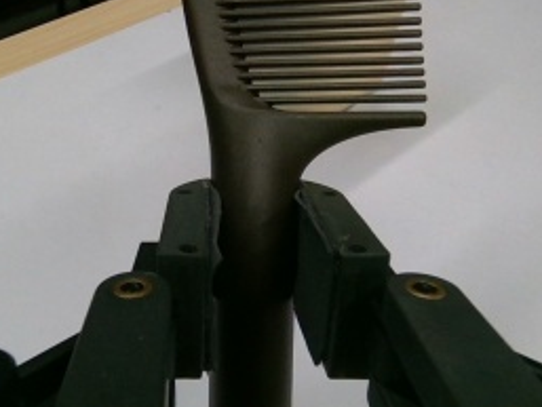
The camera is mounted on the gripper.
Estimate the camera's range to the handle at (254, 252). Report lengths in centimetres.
9.9 centimetres.
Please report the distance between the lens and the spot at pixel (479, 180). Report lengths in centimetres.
Roughly 27.0 centimetres.
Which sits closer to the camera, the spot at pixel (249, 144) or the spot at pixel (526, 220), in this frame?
The nearer one is the spot at pixel (249, 144).
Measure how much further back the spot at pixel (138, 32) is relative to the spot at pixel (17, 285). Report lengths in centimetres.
15.8 centimetres more distance.
